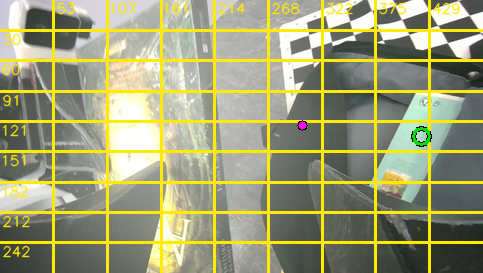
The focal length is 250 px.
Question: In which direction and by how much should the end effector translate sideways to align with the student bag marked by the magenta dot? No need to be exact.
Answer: For the student bag marked by the magenta dot: 9 centimeters to the right.

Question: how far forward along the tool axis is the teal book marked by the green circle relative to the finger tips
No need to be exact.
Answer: Around 7 centimeters to go.

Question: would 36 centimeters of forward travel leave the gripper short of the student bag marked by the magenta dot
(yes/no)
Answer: no

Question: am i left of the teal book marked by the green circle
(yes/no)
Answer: yes

